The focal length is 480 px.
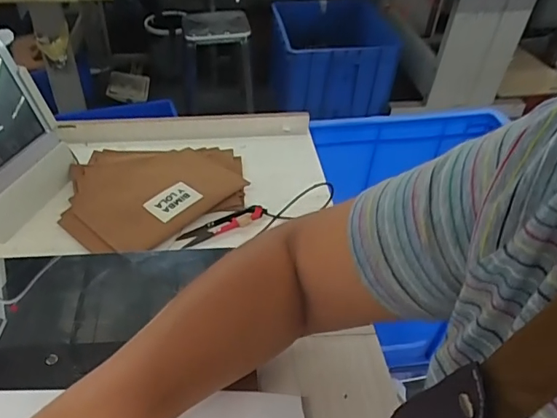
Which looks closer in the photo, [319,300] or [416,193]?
[416,193]

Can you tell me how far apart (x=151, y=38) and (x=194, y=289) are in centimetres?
255.4

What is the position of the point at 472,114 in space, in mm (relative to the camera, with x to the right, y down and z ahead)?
(316, -152, 858)

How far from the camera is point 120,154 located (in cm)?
63.4

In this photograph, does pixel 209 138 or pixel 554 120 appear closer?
pixel 554 120

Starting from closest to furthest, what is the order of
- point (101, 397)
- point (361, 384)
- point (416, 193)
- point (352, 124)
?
point (101, 397) → point (416, 193) → point (361, 384) → point (352, 124)

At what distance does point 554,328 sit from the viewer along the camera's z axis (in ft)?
0.723

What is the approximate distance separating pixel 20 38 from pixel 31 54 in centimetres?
8.2

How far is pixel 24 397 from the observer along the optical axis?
0.342 meters

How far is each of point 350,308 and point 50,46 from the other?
6.176 ft

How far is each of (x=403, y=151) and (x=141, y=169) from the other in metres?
0.474

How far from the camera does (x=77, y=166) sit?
59.1 centimetres

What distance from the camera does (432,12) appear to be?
2.608 m

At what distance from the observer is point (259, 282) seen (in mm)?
330

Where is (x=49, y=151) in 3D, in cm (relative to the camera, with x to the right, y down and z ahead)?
(-28.4, -7.2, 56.9)

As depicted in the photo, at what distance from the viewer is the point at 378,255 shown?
30.3 cm

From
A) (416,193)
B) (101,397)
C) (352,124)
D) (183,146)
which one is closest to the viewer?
(101,397)

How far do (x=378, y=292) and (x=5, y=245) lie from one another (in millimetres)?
414

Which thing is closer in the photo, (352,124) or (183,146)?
(183,146)

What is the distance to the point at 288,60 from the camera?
216.0cm

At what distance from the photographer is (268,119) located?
0.697 meters

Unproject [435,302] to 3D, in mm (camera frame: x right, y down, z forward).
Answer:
(94, 58, 302)

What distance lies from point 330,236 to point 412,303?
7.8 centimetres
